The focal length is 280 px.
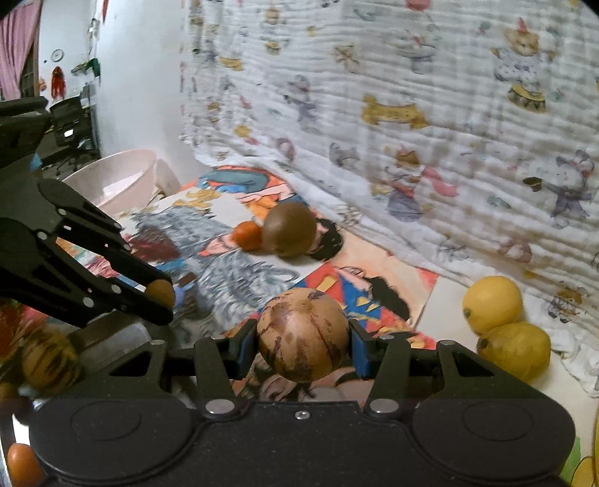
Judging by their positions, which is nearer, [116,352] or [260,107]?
[116,352]

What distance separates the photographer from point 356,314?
9.33 inches

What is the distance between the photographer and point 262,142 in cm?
40.5

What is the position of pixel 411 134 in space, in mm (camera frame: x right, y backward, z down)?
(106, -239, -120)

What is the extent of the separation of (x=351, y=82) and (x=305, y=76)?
7.0 cm

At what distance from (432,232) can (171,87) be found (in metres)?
0.76

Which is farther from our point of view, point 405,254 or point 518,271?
point 405,254

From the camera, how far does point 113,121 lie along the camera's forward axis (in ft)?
4.67

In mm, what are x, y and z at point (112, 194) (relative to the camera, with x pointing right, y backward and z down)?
(-808, -965, -269)

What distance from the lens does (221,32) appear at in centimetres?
36.4

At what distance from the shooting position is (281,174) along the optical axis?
38.5 centimetres

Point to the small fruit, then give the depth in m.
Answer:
[160, 293], 0.188 m

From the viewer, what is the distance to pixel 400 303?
25.2cm

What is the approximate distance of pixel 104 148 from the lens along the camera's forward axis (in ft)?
7.20

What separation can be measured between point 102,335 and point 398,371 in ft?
0.79

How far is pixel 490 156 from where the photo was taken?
19.5 centimetres

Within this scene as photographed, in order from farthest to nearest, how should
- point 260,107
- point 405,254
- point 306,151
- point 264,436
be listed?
point 260,107
point 306,151
point 405,254
point 264,436

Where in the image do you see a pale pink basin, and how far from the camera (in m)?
[119, 179], 0.969 m

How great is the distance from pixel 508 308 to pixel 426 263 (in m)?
0.11
